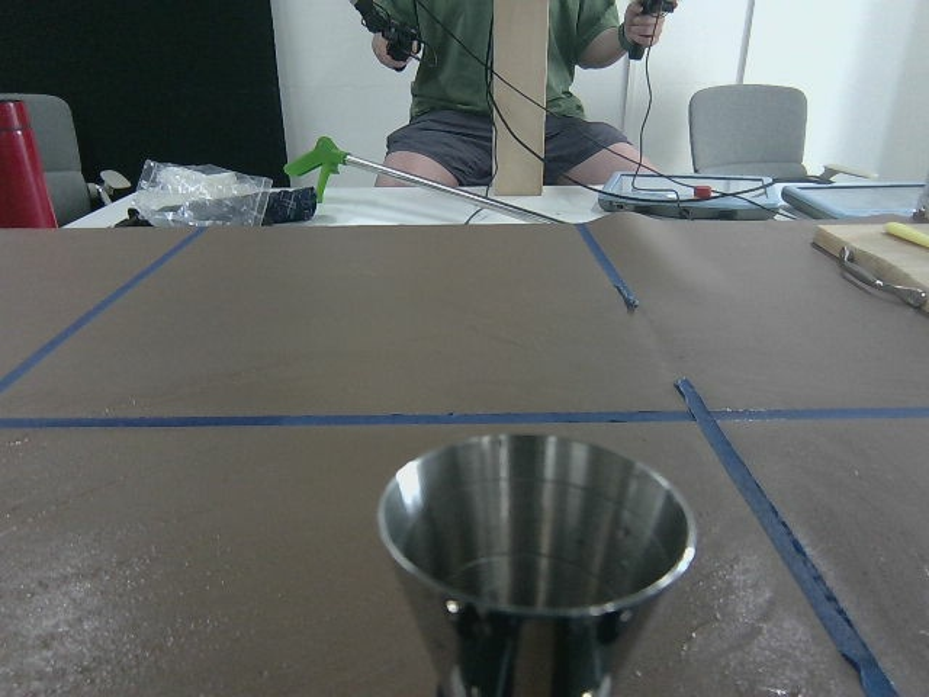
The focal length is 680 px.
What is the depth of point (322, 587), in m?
0.26
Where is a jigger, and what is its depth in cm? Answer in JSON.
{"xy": [537, 548], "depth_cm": 21.5}
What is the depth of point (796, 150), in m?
2.29
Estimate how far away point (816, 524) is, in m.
0.28
